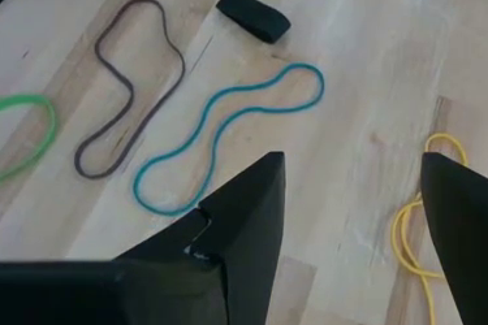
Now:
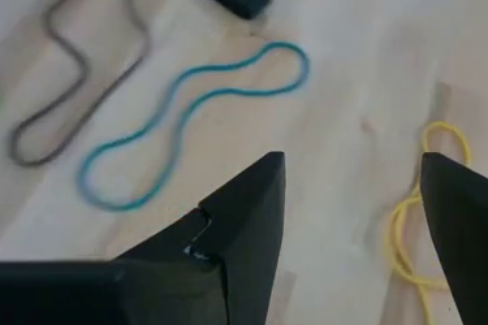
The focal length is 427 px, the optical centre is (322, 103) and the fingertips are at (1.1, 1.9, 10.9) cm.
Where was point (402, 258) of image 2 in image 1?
[407, 253]
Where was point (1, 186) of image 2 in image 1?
[71, 197]
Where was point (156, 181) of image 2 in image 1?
[198, 190]
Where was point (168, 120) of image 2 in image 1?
[205, 136]
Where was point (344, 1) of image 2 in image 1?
[355, 23]
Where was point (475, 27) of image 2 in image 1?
[474, 43]
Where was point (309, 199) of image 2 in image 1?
[326, 204]
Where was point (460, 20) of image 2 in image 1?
[459, 36]
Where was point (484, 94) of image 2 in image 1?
[481, 106]
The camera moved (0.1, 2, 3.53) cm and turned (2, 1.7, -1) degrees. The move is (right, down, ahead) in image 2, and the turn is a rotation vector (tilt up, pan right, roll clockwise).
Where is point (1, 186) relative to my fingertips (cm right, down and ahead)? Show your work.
Match in image 1: (71, 197)
Lens distortion: small
Corrected for the turn = (71, 197) rotated by (-2, -1.7, 1) degrees = (50, 210)
Disparity in x = 50 - 1 = 49 px
Pixels from centre = 50 - 322 = -272 px
Depth = (focal length · move right - pixels from centre · move ahead) / disparity = (427 · 0.1 - (-272) · 3.53) / 49 = (42.7 - (-960.16)) / 49 = 1002.86 / 49 = 20.5 cm
Right of the camera ≈ -15.6 cm
Down from the camera ≈ 4.1 cm
From the fingertips = (right, down, depth) - fingertips = (-15.6, 4.1, 20.5) - (1.1, 1.9, 10.9) = (-16.7, 2.2, 9.6) cm
Between the fingers? no
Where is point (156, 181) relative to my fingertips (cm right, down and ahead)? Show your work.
Match in image 1: (198, 190)
Lens distortion: small
Corrected for the turn = (198, 190) rotated by (-2, -1.7, 1) degrees = (181, 204)
Disparity in x = 181 - 156 = 25 px
Pixels from centre = 181 - 322 = -141 px
Depth = (focal length · move right - pixels from centre · move ahead) / disparity = (427 · 0.1 - (-141) · 3.53) / 25 = (42.7 - (-497.73)) / 25 = 540.43 / 25 = 21.6 cm
Right of the camera = (x - centre x) · depth / focal length = (156 - 322) · 21.6 / 427 = -8.4 cm
Down from the camera = (y - centre y) · depth / focal length = (181 - 103) · 21.6 / 427 = 3.9 cm
From the fingertips = (right, down, depth) - fingertips = (-8.4, 3.9, 21.6) - (1.1, 1.9, 10.9) = (-9.5, 2.0, 10.7) cm
Between the fingers? no
